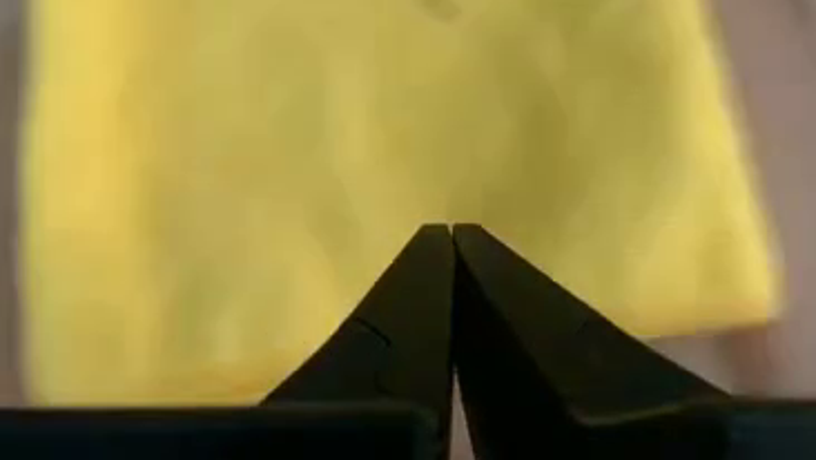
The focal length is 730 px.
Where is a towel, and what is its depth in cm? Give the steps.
Pixel: (375, 18)
Opposite edges: (30, 65), (721, 65)
Size in pixels = 721 - 30 = 691 px
Real size ≈ 20.7 cm
Distance from the camera = focal length * real size / size in pixels = 730 * 20.7 / 691 = 21.9 cm
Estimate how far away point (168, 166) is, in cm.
21.3
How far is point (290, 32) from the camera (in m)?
0.22
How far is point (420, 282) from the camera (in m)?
0.08
